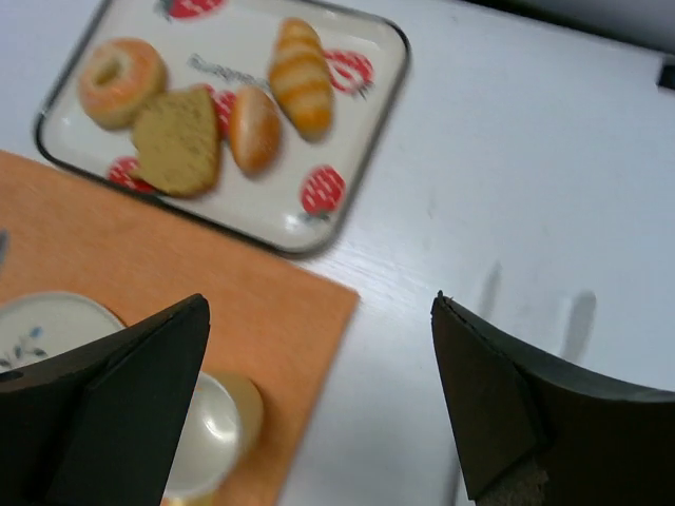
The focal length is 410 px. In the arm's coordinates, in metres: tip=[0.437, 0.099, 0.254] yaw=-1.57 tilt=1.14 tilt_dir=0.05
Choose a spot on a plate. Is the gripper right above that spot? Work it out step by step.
Plate: pixel (47, 324)
Where the gripper would land: (356, 340)
Gap right in the image ≈ -0.299 m
Gap up in the image ≈ 0.012 m
Image right, in the arm's axes = (cos(yaw), sin(yaw)) = (cos(-1.57), sin(-1.57)) = (0.001, -1.000)
Image up, in the arm's axes = (-sin(yaw), cos(yaw)) = (1.000, 0.001)
Move = gap right × image right + gap up × image up = -0.299 × (0.001, -1.000) + 0.012 × (1.000, 0.001) = (0.012, 0.299) m
Goal = tip + move = (0.437, 0.099) + (0.012, 0.299) = (0.449, 0.398) m
Length of the move = √(0.012² + 0.299²) = 0.299 m
Lined up (within 0.02 m)? 0.299 ≥ 0.02, so no
